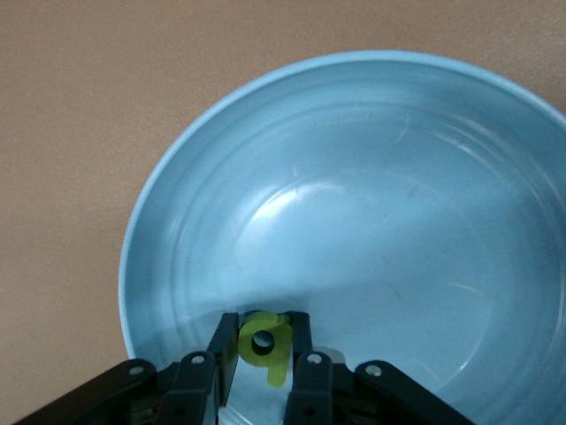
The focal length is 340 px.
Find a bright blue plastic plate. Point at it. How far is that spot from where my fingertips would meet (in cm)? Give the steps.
Where the fingertips would meet: at (264, 346), depth ≈ 16.4 cm
Bright blue plastic plate: at (374, 192), depth ≈ 14.4 cm
Ahead = object depth - fingertip depth = 14.4 - 16.4 = -2.0 cm
Right of the fingertips ≈ 4.7 cm
Down from the fingertips ≈ -7.2 cm
Total distance = √(ahead² + right² + down²) = √((-2.0)² + 4.7² + (-7.2)²) = 8.8 cm
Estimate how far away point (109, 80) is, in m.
0.15
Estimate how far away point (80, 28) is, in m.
0.15
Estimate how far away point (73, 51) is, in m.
0.15
